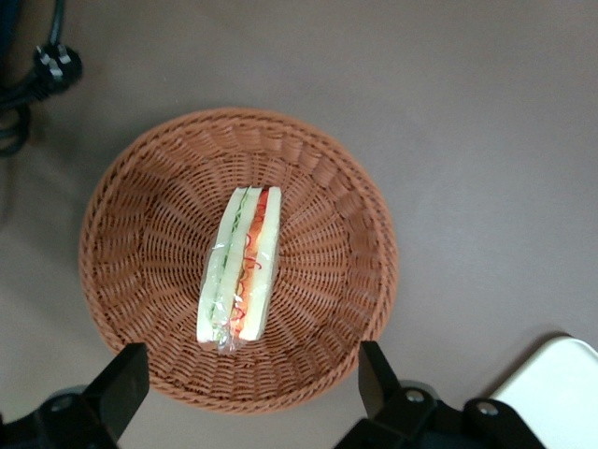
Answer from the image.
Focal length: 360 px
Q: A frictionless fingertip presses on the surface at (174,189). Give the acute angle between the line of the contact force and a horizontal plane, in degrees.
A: approximately 88°
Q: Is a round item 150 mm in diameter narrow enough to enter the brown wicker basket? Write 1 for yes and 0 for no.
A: 1
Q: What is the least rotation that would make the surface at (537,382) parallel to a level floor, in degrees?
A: approximately 0°
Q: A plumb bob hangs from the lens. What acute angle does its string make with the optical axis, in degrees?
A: approximately 9°
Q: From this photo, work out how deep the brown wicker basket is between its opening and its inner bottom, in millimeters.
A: approximately 44 mm
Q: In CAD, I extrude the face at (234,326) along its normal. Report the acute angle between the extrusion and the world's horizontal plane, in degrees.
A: approximately 75°
